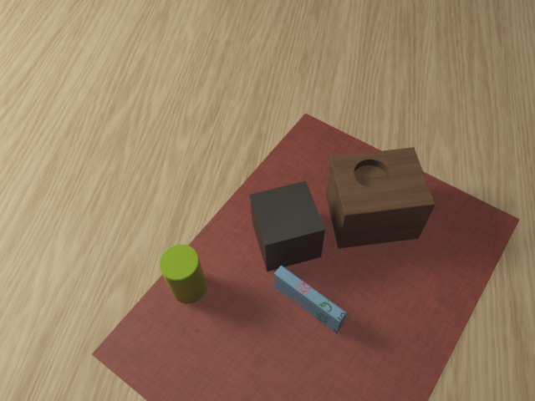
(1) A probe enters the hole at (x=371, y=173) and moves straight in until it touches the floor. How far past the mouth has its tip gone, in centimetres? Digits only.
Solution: 0.8
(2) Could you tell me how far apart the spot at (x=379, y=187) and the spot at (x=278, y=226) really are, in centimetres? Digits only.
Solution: 8.0
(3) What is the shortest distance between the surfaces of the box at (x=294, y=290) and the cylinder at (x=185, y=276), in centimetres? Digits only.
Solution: 5.3
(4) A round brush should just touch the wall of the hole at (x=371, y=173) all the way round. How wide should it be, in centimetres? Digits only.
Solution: 2.7
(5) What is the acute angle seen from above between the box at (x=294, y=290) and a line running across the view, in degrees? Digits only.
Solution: 39
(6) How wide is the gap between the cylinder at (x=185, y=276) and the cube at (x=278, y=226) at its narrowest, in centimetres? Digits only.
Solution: 4.8
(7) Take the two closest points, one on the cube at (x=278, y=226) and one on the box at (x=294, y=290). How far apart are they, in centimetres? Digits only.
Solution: 1.0
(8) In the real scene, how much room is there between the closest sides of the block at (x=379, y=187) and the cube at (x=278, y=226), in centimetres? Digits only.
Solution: 1.6
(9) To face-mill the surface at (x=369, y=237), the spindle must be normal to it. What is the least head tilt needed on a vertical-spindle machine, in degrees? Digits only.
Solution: 90
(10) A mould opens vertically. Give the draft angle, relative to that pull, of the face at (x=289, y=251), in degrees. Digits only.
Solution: 0
